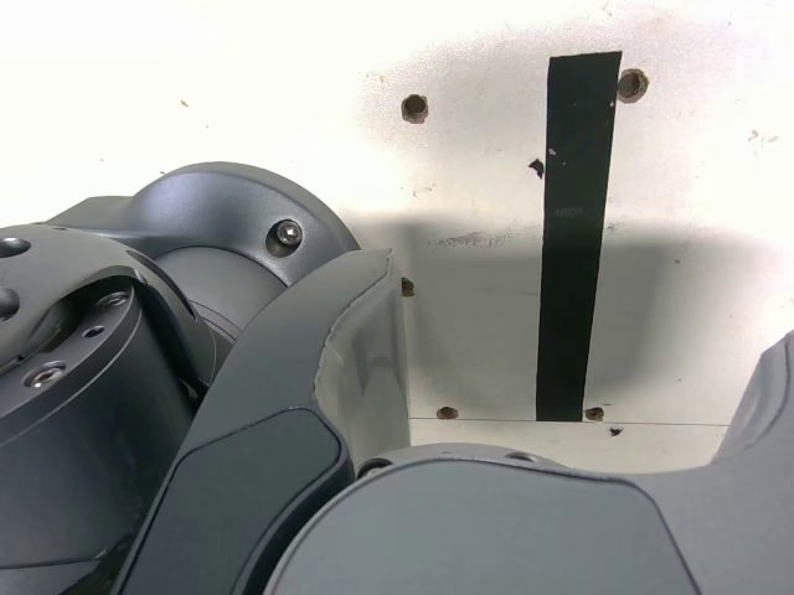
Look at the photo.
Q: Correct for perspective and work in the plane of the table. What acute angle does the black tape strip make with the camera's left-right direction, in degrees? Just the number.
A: 83
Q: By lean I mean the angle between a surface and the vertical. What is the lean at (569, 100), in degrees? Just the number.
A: 90
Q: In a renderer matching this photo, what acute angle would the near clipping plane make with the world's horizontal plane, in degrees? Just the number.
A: 34
